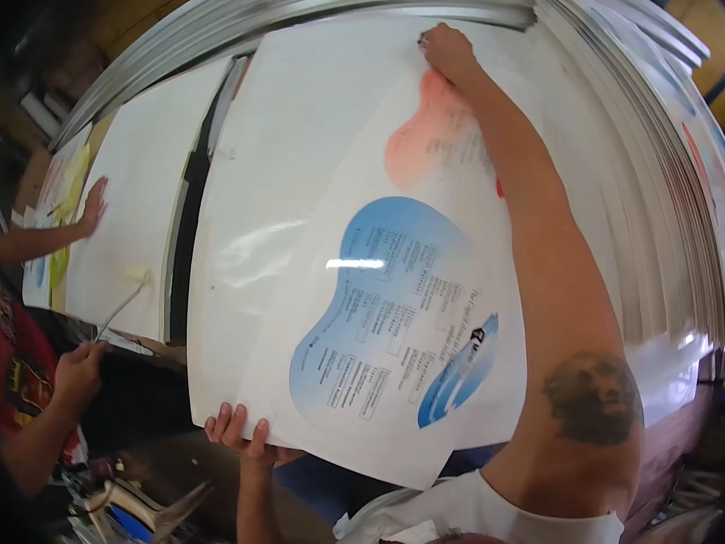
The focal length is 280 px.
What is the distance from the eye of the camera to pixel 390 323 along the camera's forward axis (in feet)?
1.042

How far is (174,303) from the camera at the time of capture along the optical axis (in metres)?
0.426

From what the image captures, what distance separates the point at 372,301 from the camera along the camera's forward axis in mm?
326

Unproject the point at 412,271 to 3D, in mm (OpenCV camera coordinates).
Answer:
(59, -1, 327)

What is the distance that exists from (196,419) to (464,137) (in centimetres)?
57.4

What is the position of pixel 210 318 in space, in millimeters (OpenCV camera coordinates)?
(-208, 64, 337)

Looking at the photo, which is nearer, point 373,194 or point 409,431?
point 409,431

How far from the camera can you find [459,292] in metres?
0.317

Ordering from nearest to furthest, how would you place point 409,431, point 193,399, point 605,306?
point 605,306 < point 409,431 < point 193,399

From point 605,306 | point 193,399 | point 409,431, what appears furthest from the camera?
point 193,399

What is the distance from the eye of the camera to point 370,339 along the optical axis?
1.036 feet

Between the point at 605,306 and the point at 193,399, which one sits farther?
the point at 193,399

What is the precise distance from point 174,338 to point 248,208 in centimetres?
28.8

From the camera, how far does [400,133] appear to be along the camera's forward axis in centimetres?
36.7

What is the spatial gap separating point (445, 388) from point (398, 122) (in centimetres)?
36.6

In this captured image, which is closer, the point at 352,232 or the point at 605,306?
the point at 605,306

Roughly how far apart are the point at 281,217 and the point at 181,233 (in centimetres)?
25.8

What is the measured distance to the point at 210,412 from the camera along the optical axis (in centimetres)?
31.3

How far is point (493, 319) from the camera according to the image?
30.4 centimetres

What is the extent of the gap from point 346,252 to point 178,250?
1.124 feet

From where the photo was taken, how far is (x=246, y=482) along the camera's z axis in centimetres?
32.5

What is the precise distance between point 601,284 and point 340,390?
0.970 feet

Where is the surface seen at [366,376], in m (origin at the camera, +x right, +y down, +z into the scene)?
(0.004, 0.121, 0.307)
